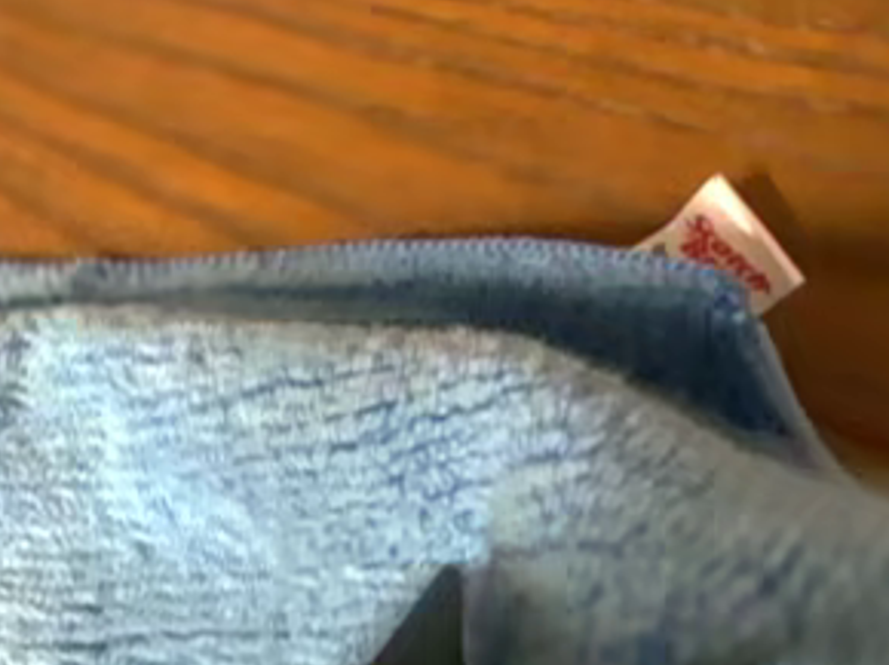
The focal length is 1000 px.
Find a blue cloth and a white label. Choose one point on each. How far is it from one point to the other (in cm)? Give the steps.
Blue cloth: at (32, 513), depth ≈ 16.9 cm
White label: at (721, 237), depth ≈ 15.6 cm
Gap across the image ≈ 12.5 cm
Depth gap = 16.9 - 15.6 = 1.3 cm
Total distance = sqrt(gap across the image^2 + depth gap^2) = sqrt(12.5^2 + 1.3^2) = 12.6 cm
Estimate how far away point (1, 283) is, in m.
0.195
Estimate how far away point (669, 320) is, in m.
0.144
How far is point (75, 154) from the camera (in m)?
0.201
